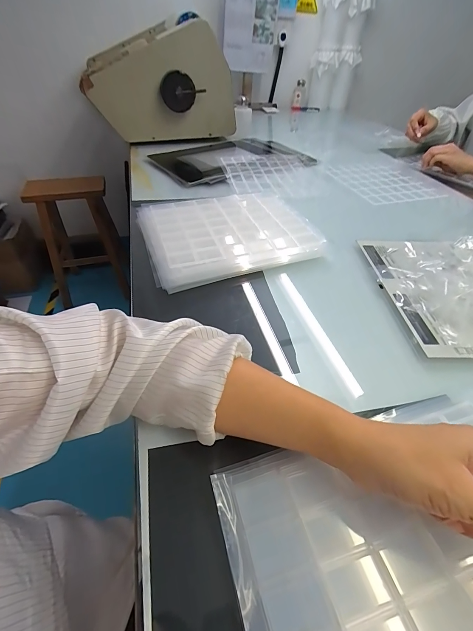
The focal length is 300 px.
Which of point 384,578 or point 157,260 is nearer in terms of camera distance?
point 384,578

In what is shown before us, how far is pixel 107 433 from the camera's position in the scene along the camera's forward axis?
0.563m

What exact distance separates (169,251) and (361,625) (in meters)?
0.446

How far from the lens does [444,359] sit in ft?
1.149

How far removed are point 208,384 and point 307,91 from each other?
1650 mm

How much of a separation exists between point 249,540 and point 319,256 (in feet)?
1.314

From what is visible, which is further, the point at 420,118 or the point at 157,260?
the point at 420,118

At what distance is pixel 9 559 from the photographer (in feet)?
0.692

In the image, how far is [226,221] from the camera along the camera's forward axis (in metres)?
0.549

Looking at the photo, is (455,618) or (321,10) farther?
(321,10)

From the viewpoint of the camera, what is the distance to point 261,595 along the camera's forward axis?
0.195 meters

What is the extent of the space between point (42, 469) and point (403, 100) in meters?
1.969

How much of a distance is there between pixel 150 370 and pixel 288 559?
16.8 centimetres

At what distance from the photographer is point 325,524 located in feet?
0.716

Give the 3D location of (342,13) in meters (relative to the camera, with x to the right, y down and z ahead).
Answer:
(0.430, -1.221, 1.209)

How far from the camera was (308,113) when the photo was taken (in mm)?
1475

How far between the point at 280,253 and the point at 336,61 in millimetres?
1399

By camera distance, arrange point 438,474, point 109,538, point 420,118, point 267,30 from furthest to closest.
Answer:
point 267,30 > point 420,118 > point 109,538 > point 438,474

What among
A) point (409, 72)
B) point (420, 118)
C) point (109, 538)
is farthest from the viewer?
point (409, 72)

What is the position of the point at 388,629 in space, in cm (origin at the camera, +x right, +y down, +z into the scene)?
(9.2, 19.0, 18.1)

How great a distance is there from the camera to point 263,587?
0.198 meters

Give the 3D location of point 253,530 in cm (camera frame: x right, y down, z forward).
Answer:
(1.2, 15.8, 21.9)

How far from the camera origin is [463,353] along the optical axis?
1.170 ft
